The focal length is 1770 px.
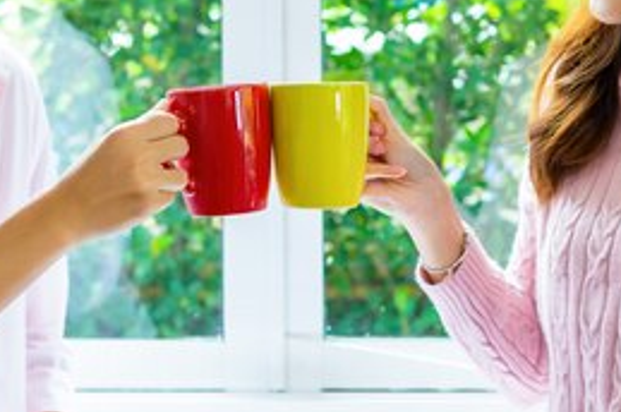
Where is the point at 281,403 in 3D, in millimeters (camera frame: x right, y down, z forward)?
(-37, 254, 2297)

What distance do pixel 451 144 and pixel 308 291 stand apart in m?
0.27

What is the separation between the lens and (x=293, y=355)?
2385 millimetres

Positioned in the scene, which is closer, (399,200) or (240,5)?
(399,200)

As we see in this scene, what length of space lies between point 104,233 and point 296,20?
902 mm

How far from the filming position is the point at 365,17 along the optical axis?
7.79ft

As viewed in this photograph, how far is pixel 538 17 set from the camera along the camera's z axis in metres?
2.36

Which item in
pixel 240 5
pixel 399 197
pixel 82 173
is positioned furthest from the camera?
pixel 240 5

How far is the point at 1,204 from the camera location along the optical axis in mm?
1753

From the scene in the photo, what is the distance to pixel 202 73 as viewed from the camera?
2383 mm

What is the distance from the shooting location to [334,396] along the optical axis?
234 centimetres

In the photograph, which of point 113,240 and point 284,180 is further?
point 113,240

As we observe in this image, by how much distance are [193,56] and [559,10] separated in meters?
0.49

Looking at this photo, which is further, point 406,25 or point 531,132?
point 406,25

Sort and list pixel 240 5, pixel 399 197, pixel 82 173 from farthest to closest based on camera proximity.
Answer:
pixel 240 5, pixel 399 197, pixel 82 173

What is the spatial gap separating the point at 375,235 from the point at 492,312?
1.88ft

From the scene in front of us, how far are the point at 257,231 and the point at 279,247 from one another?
0.04 m

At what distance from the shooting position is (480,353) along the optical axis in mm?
1860

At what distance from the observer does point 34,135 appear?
1.83m

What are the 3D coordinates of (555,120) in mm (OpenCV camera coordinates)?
(252, -88, 1829)

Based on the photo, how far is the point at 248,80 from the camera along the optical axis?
232cm

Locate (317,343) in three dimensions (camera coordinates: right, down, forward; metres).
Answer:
(0.01, 0.18, 2.38)

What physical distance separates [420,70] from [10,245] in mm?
1015
